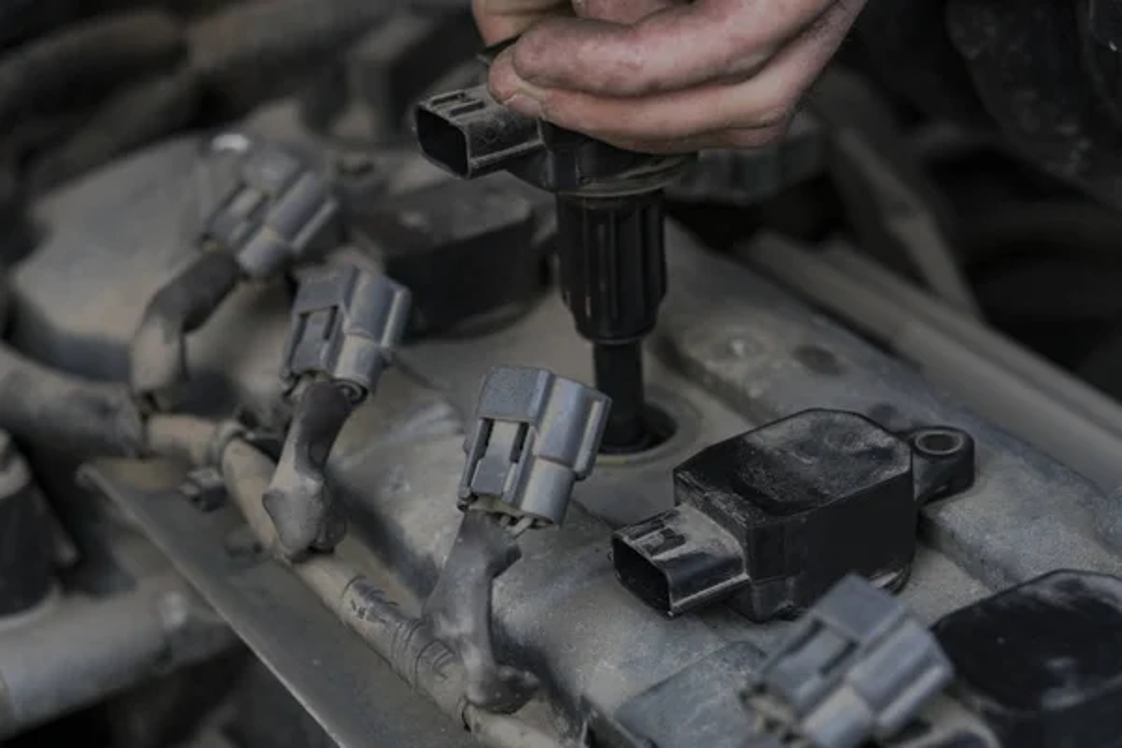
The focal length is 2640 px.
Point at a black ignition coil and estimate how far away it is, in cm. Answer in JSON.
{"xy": [586, 229], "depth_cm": 63.2}
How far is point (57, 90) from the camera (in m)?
0.860
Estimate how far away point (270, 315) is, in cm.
74.8
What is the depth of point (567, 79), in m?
0.576
